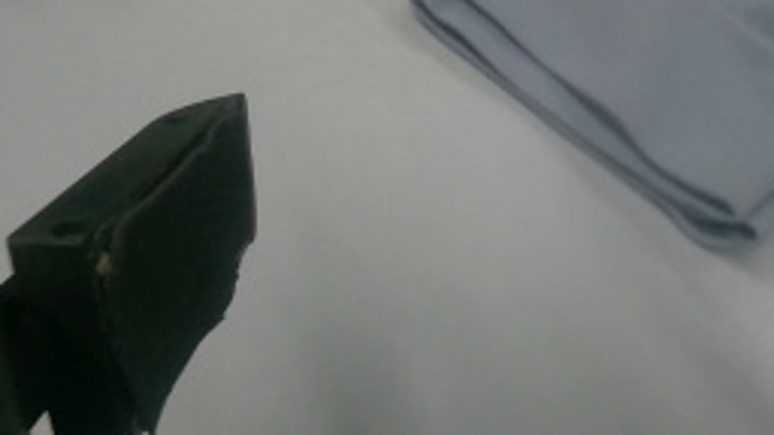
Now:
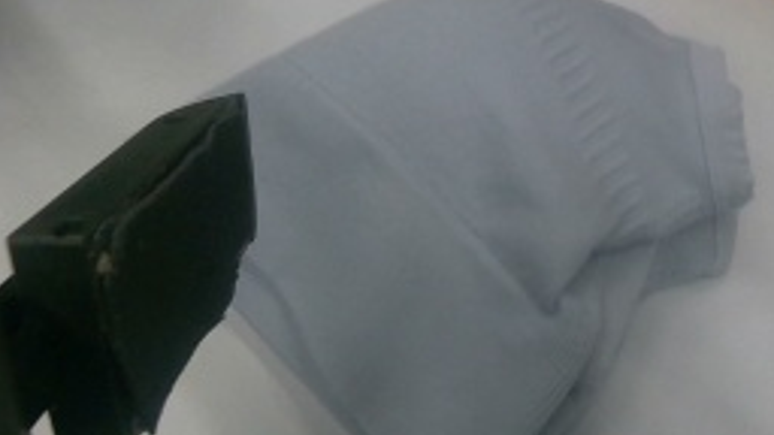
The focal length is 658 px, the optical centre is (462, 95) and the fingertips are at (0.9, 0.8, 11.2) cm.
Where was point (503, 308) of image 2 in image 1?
[763, 63]
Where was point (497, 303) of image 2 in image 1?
[756, 59]
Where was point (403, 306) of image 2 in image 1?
[671, 60]
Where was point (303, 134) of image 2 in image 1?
out of view
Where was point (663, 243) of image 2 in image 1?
out of view
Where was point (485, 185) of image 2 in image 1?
out of view
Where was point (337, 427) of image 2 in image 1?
[600, 172]
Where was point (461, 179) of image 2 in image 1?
out of view
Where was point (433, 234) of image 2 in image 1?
[693, 7]
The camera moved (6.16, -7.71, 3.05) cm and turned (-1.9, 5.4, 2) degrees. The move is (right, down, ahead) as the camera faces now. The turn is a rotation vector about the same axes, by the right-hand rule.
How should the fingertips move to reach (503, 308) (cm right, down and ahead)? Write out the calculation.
Same point in image 1: (763, 63)
Lens distortion: small
With the camera's turn undone = (763, 63) rotated by (1.9, -5.4, -2) degrees = (690, 34)
Disparity in y = 34 - 308 = -274 px
Pixels from centre = 34 - 95 = -61 px
Depth = (focal length * move down - pixels from centre * move ahead) / disparity = (658 * (-7.71) - (-61) * 3.05) / (-274) = (-5073.18 - (-186.05)) / (-274) = -4887.13 / (-274) = 17.8 cm
Right of the camera = (x - centre x) * depth / focal length = (503 - 462) * 17.8 / 658 = 1.1 cm
Down from the camera = (y - centre y) * depth / focal length = (308 - 95) * 17.8 / 658 = 5.8 cm
Offset = (right, down, depth) - fingertips = (1.1, 5.8, 17.8) - (0.9, 0.8, 11.2) = (0.2, 5.0, 6.6) cm
If I closed now, would that point be between the fingertips? no
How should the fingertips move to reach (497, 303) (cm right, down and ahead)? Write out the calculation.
Same point in image 1: (756, 59)
Lens distortion: small
With the camera's turn undone = (756, 59) rotated by (1.9, -5.4, -2) degrees = (683, 30)
Disparity in y = 30 - 303 = -273 px
Pixels from centre = 30 - 95 = -65 px
Depth = (focal length * move down - pixels from centre * move ahead) / disparity = (658 * (-7.71) - (-65) * 3.05) / (-273) = (-5073.18 - (-198.25)) / (-273) = -4874.93 / (-273) = 17.9 cm
Right of the camera = (x - centre x) * depth / focal length = (497 - 462) * 17.9 / 658 = 1.0 cm
Down from the camera = (y - centre y) * depth / focal length = (303 - 95) * 17.9 / 658 = 5.7 cm
Offset = (right, down, depth) - fingertips = (1.0, 5.7, 17.9) - (0.9, 0.8, 11.2) = (0.1, 4.9, 6.7) cm
If I closed now, would that point be between the fingertips? no
